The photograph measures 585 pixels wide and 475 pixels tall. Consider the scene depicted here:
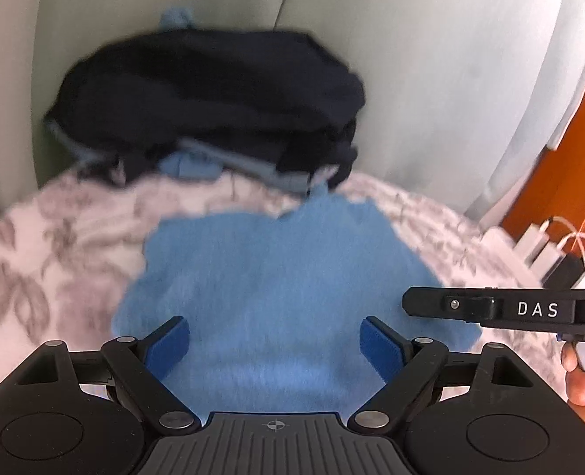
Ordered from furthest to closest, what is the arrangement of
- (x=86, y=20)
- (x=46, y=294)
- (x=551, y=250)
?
(x=551, y=250) → (x=86, y=20) → (x=46, y=294)

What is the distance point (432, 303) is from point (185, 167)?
258 millimetres

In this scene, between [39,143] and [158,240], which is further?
[39,143]

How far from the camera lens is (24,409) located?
0.154 ft

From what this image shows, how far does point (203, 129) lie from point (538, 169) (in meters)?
0.558

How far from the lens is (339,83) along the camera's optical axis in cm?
30.6

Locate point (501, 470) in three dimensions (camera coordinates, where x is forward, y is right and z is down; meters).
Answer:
(0.039, 0.038, 0.041)

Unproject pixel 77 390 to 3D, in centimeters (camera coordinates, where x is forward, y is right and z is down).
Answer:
(5.9, -5.1, 3.6)

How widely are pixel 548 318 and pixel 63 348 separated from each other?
0.241m

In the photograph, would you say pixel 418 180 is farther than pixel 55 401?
Yes

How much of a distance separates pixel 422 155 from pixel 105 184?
0.429 metres

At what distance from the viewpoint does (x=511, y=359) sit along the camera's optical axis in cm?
7.8

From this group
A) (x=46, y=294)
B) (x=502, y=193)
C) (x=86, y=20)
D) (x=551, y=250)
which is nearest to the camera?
(x=46, y=294)

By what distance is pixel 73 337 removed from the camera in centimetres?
15.1

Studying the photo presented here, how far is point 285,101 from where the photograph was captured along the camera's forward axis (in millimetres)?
299

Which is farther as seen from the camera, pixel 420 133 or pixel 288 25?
pixel 420 133

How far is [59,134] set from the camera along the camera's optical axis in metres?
0.265

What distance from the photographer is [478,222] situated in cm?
51.5

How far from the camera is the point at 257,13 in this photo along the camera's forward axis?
35.4 cm

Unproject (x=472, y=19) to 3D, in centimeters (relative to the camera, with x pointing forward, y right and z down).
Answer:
(32.6, 25.0, -29.9)

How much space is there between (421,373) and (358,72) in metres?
0.406

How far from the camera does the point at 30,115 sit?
0.196 m

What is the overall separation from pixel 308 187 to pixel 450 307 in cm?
22.8
